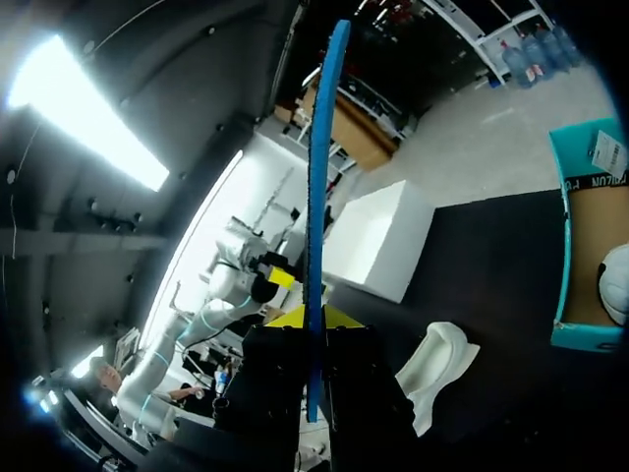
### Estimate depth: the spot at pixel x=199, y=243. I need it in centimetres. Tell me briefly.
In this image, the depth of the spot at pixel x=199, y=243 is roughly 436.9 centimetres.

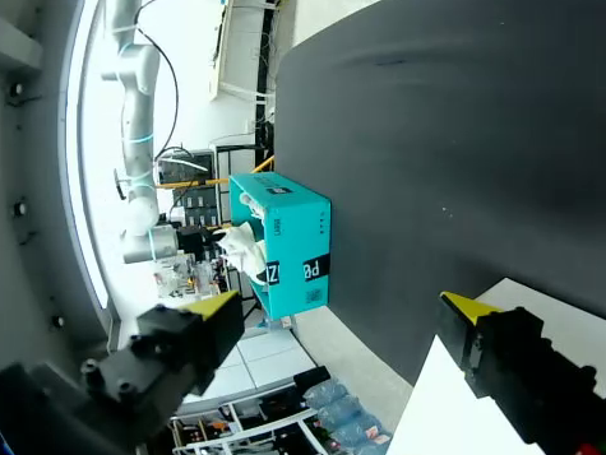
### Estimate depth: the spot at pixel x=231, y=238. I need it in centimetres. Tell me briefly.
In this image, the depth of the spot at pixel x=231, y=238 is roughly 72.6 centimetres.

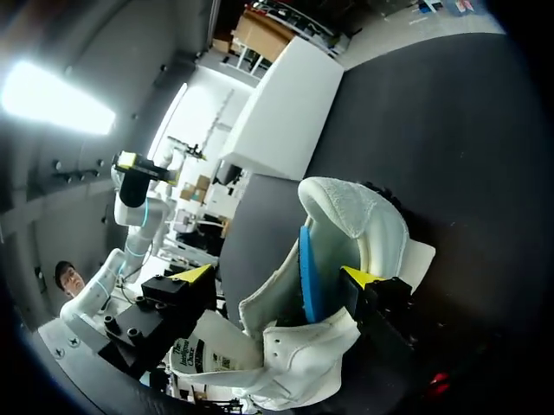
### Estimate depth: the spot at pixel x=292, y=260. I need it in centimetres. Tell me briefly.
In this image, the depth of the spot at pixel x=292, y=260 is roughly 14.6 centimetres.

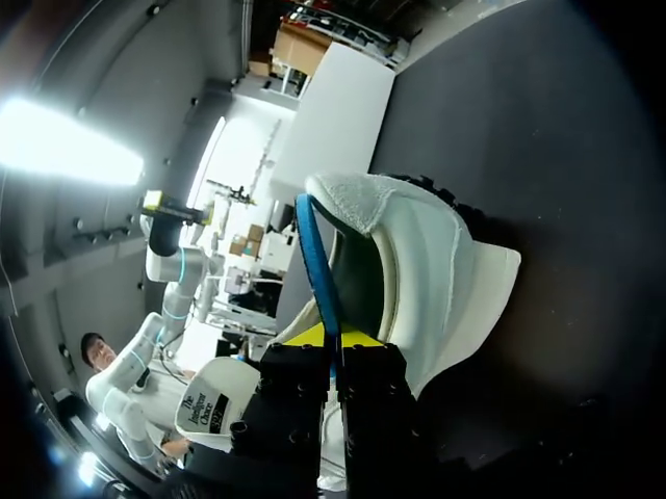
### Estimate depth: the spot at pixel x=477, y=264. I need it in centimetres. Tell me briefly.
In this image, the depth of the spot at pixel x=477, y=264 is roughly 10.4 centimetres.

